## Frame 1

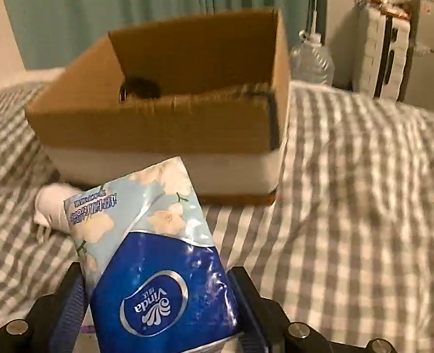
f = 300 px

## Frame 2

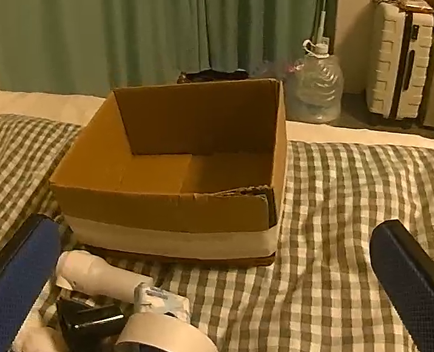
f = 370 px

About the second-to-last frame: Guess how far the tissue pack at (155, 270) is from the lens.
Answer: 0.093 m from the camera.
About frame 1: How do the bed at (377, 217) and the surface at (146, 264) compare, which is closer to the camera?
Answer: The surface at (146, 264) is closer to the camera.
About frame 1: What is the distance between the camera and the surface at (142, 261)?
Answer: I'd estimate 0.094 m.
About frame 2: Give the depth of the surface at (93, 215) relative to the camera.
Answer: 0.347 m, roughly.
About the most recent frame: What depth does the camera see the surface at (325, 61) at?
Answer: About 1.589 m from the camera.
